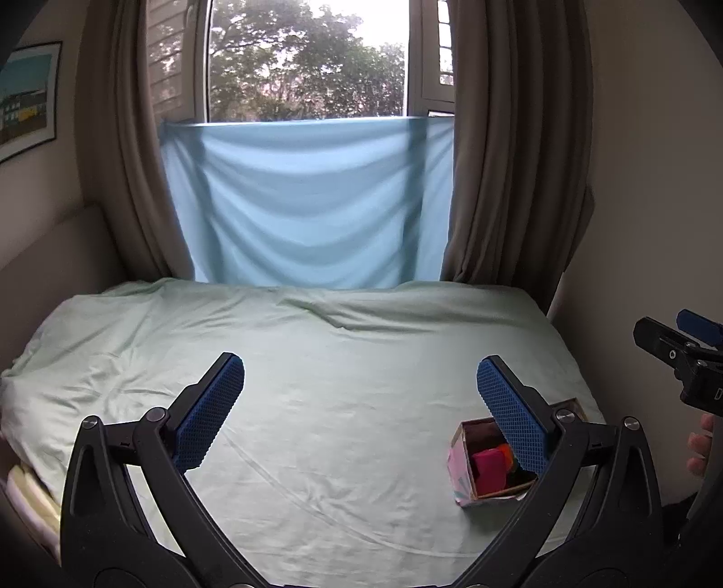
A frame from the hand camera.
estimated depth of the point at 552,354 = 0.701 m
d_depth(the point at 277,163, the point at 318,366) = 0.198 m
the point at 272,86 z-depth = 0.868 m
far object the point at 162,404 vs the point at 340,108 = The point at 340,108
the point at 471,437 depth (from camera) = 0.489 m
